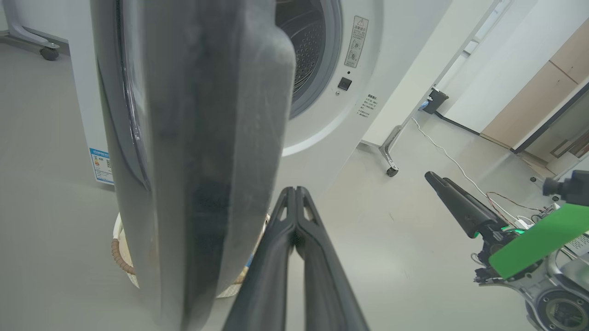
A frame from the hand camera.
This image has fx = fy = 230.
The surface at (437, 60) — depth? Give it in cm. Maybe 98.4 cm.
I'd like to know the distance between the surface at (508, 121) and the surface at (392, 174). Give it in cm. Around 297.6 cm.
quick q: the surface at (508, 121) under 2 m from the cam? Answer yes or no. no
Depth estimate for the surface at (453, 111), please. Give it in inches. Close to 111.3 in.
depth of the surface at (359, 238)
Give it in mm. I'd estimate 782 mm.
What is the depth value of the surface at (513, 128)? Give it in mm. The camera is 3005 mm from the surface at (513, 128).
